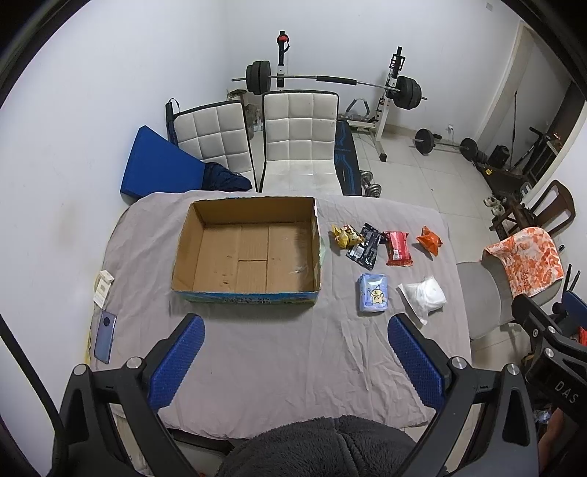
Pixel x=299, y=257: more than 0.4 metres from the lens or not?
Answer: yes
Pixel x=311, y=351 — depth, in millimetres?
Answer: 490 millimetres
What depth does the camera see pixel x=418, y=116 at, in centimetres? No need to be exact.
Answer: 200 centimetres
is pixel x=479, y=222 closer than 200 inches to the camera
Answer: yes
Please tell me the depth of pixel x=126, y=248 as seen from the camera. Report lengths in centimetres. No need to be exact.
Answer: 58 centimetres
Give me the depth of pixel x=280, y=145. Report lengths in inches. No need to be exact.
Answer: 46 inches
